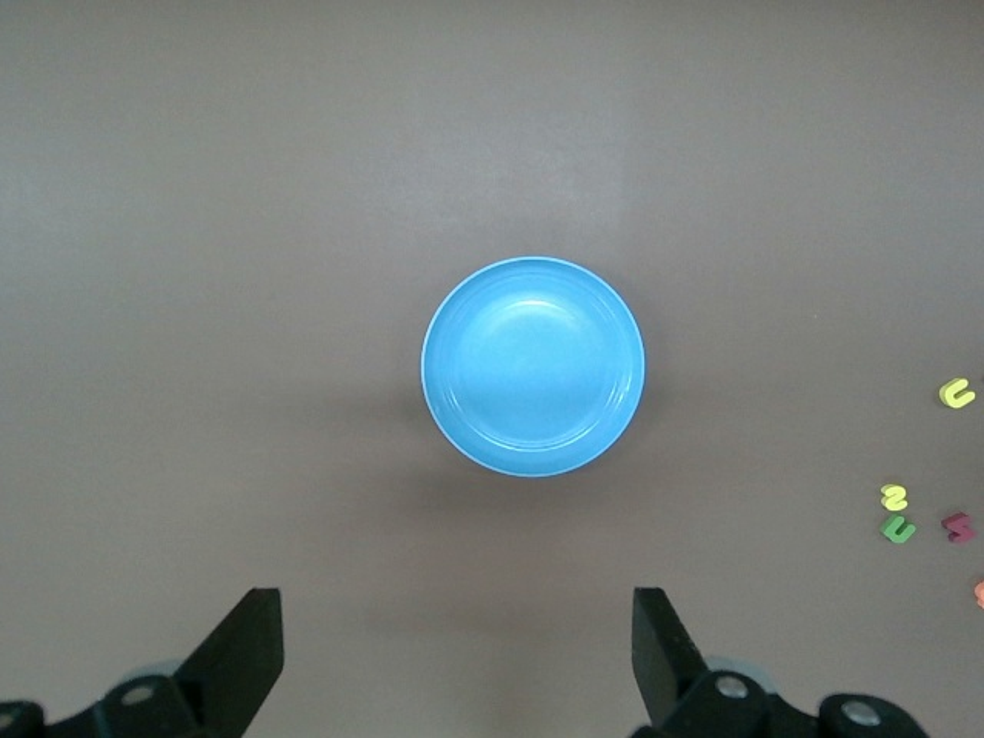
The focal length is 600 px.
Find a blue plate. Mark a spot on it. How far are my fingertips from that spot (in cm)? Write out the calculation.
Where the fingertips would meet: at (459, 601), depth ≈ 16.4 cm
Blue plate: at (531, 357), depth ≈ 54.1 cm
Ahead = object depth − fingertip depth = 54.1 − 16.4 = 37.7 cm
Right of the fingertips ≈ 4.1 cm
Down from the fingertips ≈ -7.9 cm
Total distance = √(ahead² + right² + down²) = √(37.7² + 4.1² + (-7.9)²) = 38.7 cm
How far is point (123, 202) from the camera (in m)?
0.53
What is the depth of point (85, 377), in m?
0.56
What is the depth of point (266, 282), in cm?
54.1
